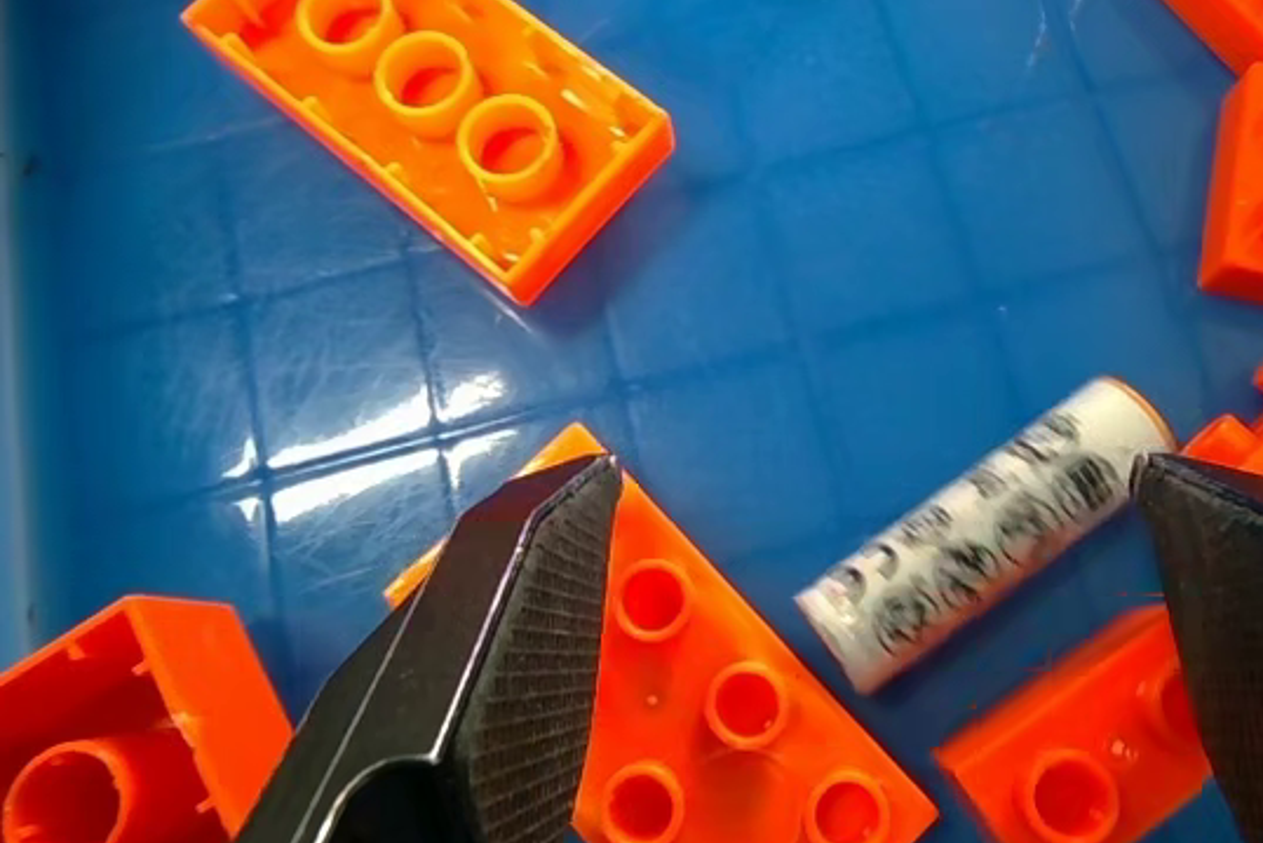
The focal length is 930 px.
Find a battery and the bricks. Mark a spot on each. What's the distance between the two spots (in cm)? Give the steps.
Battery: pixel (984, 531), depth ≈ 11.2 cm
Bricks: pixel (707, 738), depth ≈ 10.6 cm
Offset in the image plane ≈ 4.0 cm
Depth offset = 11.2 - 10.6 = 0.6 cm
Distance = sqrt(offset in the image plane^2 + depth offset^2) = sqrt(4.0^2 + 0.6^2) = 4.0 cm
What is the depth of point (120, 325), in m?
0.130
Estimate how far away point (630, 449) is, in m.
0.127
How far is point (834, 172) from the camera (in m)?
0.139
